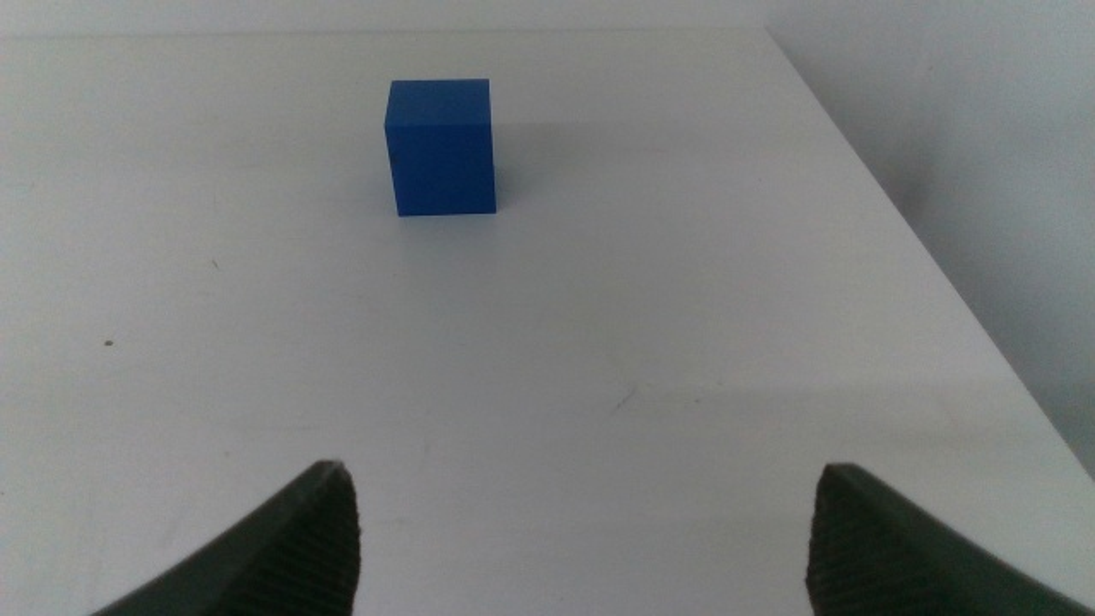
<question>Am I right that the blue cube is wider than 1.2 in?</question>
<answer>Yes</answer>
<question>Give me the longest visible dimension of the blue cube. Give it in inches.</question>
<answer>2.7 in.</answer>
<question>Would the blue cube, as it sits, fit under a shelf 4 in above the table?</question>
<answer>Yes</answer>
